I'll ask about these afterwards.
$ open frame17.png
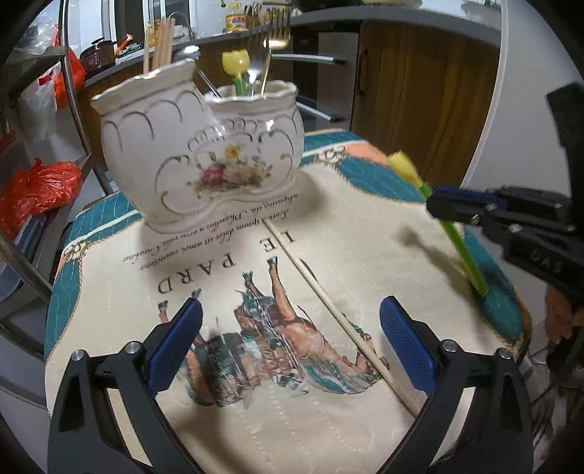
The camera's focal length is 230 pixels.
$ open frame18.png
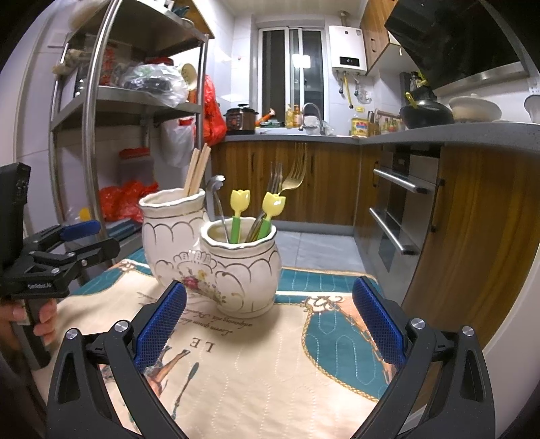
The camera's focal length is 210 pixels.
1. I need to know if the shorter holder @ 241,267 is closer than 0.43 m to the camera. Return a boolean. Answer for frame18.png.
true
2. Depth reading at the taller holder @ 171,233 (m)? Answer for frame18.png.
0.201 m
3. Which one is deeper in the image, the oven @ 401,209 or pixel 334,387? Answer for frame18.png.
the oven @ 401,209
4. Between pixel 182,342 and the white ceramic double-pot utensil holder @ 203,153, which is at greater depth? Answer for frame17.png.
the white ceramic double-pot utensil holder @ 203,153
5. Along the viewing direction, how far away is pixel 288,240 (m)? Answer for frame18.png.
1.584 m
